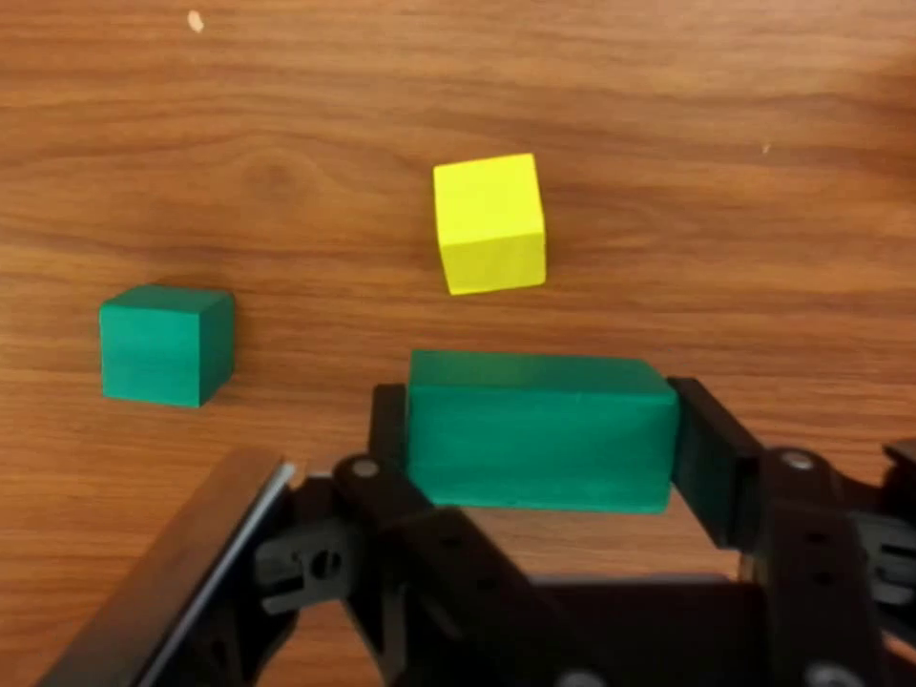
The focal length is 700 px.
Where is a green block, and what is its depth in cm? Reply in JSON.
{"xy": [540, 430], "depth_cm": 16.2}
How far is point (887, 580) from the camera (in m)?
0.116
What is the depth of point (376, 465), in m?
0.121
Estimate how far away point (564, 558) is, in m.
0.237
